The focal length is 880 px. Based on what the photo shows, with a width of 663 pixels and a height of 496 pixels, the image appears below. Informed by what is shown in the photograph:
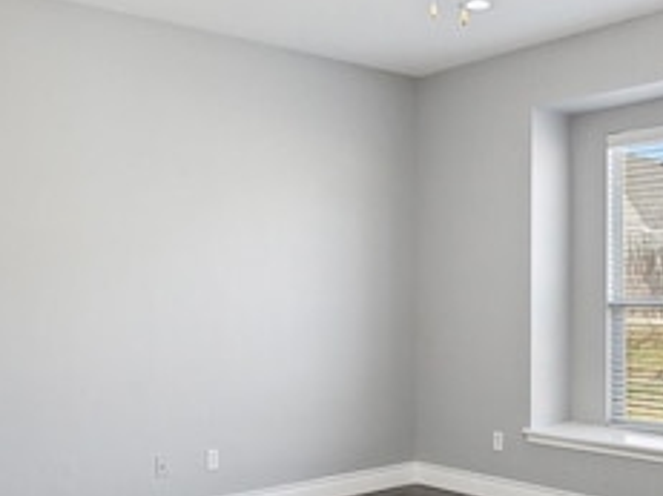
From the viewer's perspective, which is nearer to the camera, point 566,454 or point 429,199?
point 566,454

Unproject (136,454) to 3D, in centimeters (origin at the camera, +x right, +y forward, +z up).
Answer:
(-109, 490, -116)

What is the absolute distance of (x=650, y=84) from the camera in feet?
16.6

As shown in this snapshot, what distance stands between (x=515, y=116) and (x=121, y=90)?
2.49m

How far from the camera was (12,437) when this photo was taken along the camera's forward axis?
446 cm

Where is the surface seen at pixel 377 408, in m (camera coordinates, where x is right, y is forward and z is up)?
(0.32, 6.13, -1.13)

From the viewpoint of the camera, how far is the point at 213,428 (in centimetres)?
525

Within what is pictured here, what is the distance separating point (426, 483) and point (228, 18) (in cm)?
342

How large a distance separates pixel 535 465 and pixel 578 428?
0.38 metres

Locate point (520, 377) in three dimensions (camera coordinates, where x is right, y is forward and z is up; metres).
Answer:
(1.22, 5.64, -0.84)

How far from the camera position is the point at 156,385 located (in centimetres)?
502

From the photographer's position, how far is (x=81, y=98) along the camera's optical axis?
4.79 metres

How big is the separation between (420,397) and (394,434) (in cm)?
33

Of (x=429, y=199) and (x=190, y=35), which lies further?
(x=429, y=199)

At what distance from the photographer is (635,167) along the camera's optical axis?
5.62m

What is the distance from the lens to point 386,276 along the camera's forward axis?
6.23 metres

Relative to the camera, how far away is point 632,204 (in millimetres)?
5632

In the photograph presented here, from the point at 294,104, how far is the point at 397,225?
1.19m

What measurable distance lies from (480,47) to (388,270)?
5.39ft

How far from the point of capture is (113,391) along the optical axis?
484 cm
